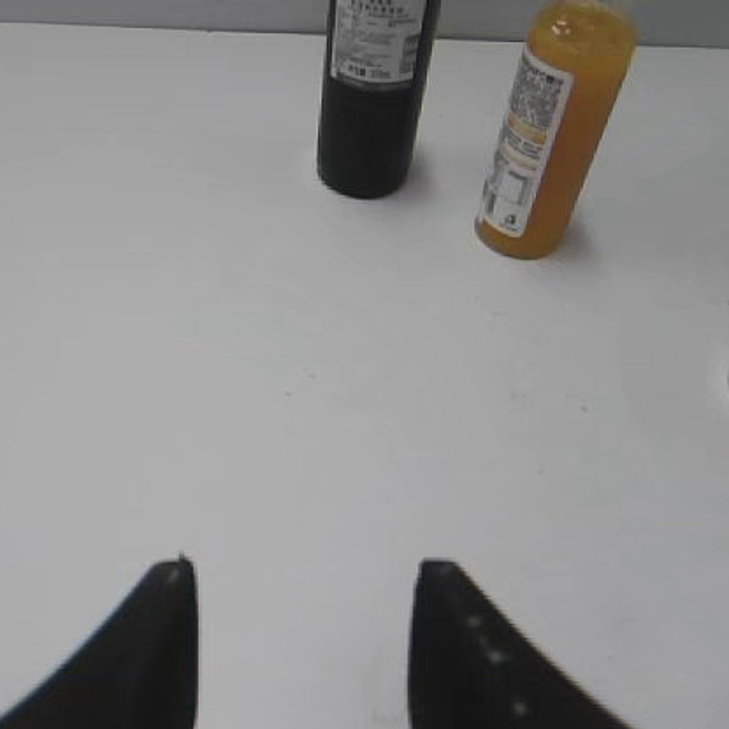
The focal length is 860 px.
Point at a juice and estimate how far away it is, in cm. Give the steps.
Location: (375, 88)
Endpoints: (321, 93), (421, 102)
Apparent size = √((421 - 321)² + (102 - 93)²) = 100 px
True size ≈ 5.8 cm
Distance from the camera = focal length · true size / apparent size = 860 · 5.8 / 100 = 49.9 cm
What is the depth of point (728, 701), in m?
0.354
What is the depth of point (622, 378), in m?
0.464
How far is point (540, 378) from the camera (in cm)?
46.0
